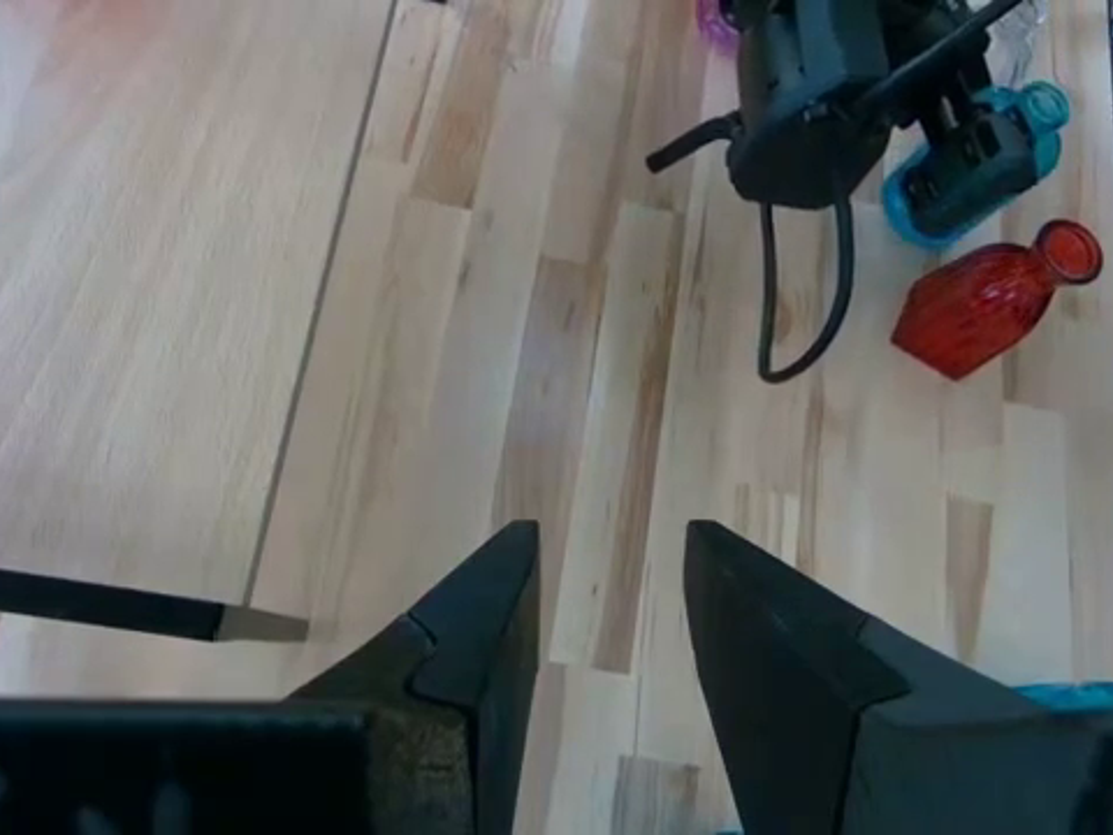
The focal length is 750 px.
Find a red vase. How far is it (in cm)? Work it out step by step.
Location: (979, 300)
Edges: (971, 254), (1024, 336)
Apparent span = √((1024 − 971)² + (336 − 254)²) = 98 px
Physical span ≈ 5.5 cm
Distance from the camera = focal length × physical span ÷ apparent span = 750 × 5.5 ÷ 98 = 42.1 cm
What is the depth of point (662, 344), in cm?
45.2
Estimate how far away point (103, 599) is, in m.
0.206
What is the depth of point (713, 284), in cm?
46.8
